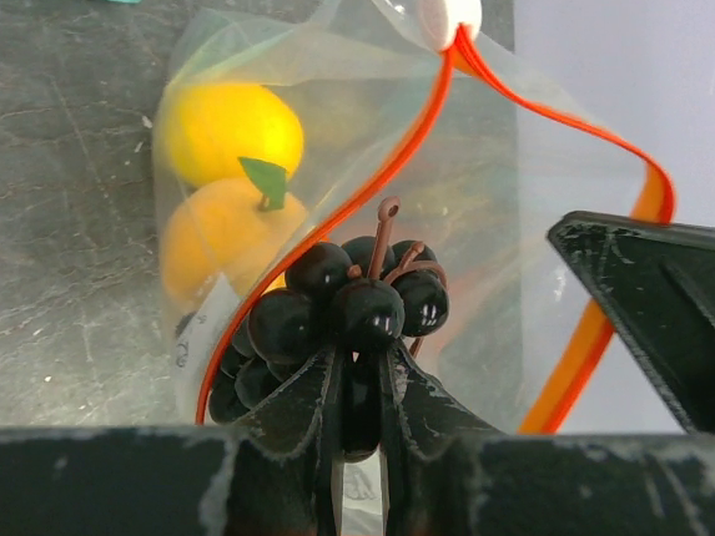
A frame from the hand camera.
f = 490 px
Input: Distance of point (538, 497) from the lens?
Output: 3.0 centimeters.
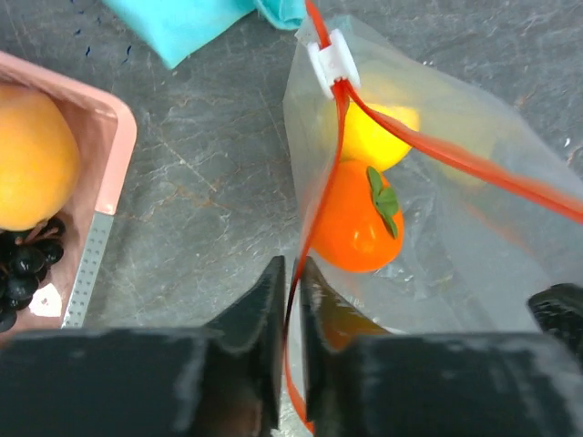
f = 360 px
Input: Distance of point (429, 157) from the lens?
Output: 36.8 centimeters.
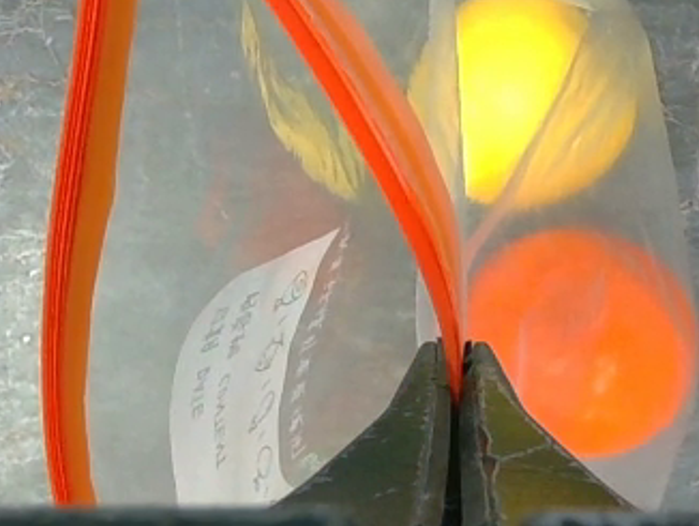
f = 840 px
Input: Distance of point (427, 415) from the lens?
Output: 10.7 centimeters.
